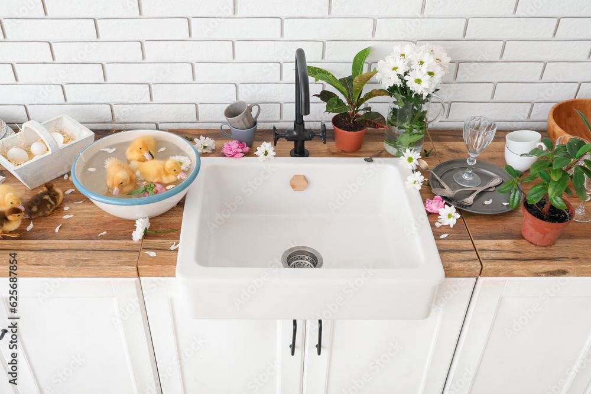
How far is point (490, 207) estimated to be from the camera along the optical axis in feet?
4.05

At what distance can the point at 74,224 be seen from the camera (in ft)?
3.84

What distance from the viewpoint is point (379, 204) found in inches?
55.8

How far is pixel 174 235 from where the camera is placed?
114 centimetres

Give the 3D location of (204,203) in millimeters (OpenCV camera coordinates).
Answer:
(-253, 18, 1293)

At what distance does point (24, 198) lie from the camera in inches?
48.6

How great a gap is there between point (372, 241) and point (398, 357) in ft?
1.07

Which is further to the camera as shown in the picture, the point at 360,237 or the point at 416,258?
the point at 360,237

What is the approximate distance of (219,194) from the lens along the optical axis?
1401 mm

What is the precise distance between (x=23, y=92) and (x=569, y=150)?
152 centimetres

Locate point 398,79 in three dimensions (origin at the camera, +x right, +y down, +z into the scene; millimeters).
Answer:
(282, -324, 1277)

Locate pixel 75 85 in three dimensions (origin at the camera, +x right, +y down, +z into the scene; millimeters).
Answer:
(-685, -347, 1447)

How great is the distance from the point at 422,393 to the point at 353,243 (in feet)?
1.62

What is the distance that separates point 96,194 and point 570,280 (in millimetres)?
1157

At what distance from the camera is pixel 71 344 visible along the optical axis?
48.4 inches

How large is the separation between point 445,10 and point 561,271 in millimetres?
791

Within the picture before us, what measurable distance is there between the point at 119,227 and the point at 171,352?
37 cm

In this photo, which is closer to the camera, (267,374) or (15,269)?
(15,269)

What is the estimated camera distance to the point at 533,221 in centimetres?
109

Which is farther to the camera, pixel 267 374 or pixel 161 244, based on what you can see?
pixel 267 374

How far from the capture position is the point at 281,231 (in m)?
1.38
